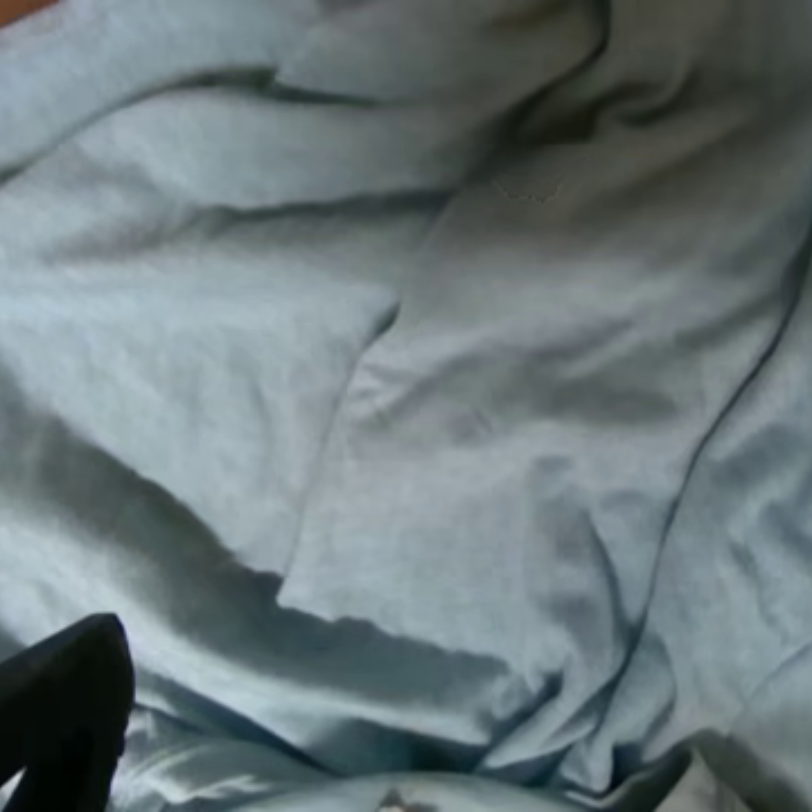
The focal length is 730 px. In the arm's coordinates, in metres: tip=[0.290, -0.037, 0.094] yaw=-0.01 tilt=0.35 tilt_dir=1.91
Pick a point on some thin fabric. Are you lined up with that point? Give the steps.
Thin fabric: pixel (352, 325)
Spot straight below the gripper: (535, 492)
Gap right in the image: about -0.050 m
Gap up in the image: about 0.044 m
Image right, in the arm's axes = (cos(yaw), sin(yaw)) = (cos(-0.01), sin(-0.01)) = (1.000, -0.010)
Image up, in the arm's axes = (-sin(yaw), cos(yaw)) = (0.010, 1.000)
Move = gap right * image right + gap up * image up = -0.050 * (1.000, -0.010) + 0.044 * (0.010, 1.000) = (-0.050, 0.044) m
New position = tip + move = (0.290, -0.037) + (-0.050, 0.044) = (0.240, 0.007) m
Length of the move = sqrt((-0.050)^2 + 0.044^2) = 0.067 m
Lined up (within 0.02 m)? 0.067 >= 0.02, so no
